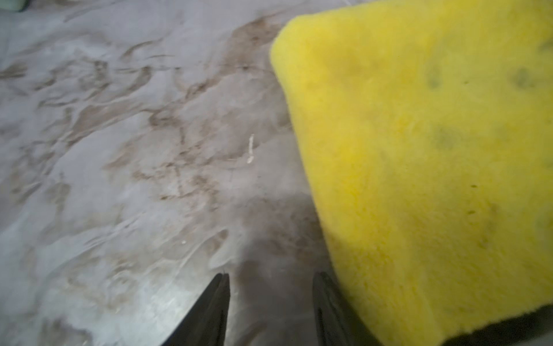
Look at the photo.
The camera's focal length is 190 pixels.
In image space from the wrist cam, does the gripper go up or down toward the yellow cloth at (417, 84)? Format: JSON
Answer:
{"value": "up"}
In which lateral direction, left or right, does the yellow cloth at (417, 84) sit relative to the gripper? Format: JSON
Answer:
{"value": "right"}
After a 0.02 m push forward along its pointing axis, is the end effector still shy of the yellow cloth at (417, 84)? Format: JSON
Answer:
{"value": true}
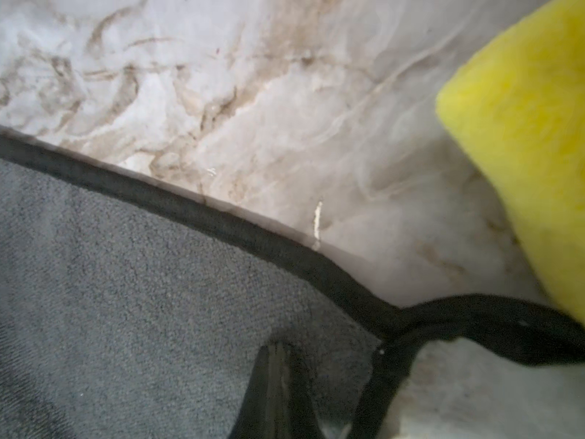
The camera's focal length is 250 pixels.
In image space from the wrist cam, does the gripper go up or down toward the yellow cloth at (534, 105)? Format: JSON
Answer:
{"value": "up"}
In which lateral direction, left or right, does the yellow cloth at (534, 105) sit relative to the gripper? Format: JSON
Answer:
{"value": "right"}
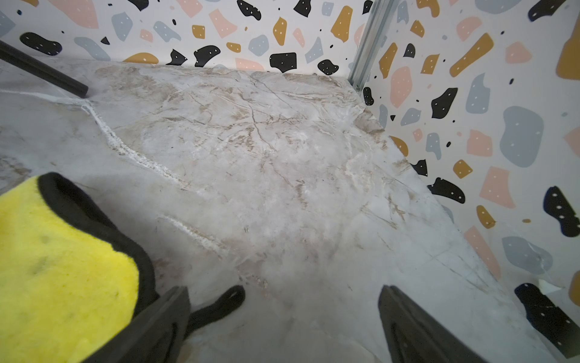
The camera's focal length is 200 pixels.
In which lateral direction, left or right, does the yellow cloth at (69, 282) sit relative to the gripper? Format: JSON
Answer:
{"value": "left"}
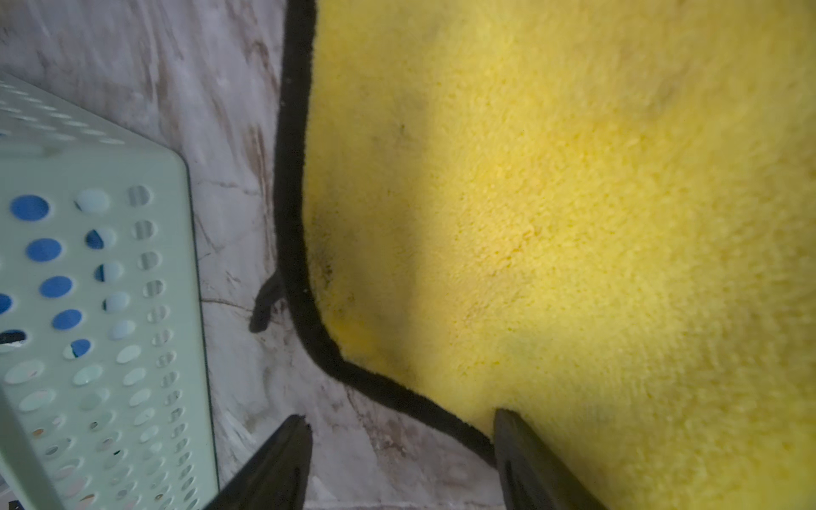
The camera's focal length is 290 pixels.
In which lateral direction, left or right, does the yellow dishcloth at (559, 172) sit relative to the gripper? Format: JSON
Answer:
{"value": "right"}
